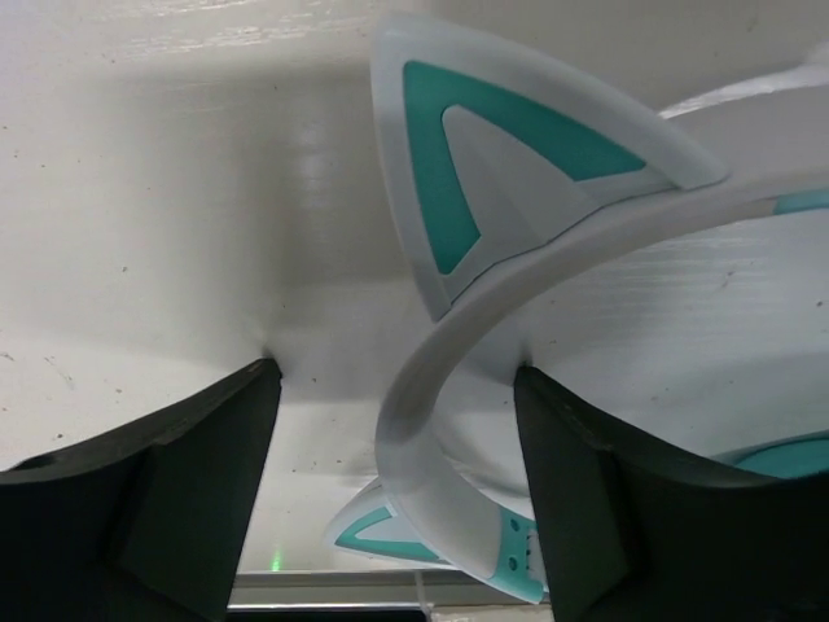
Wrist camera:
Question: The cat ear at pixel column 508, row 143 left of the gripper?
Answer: no

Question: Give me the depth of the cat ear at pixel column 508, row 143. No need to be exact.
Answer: 73 mm

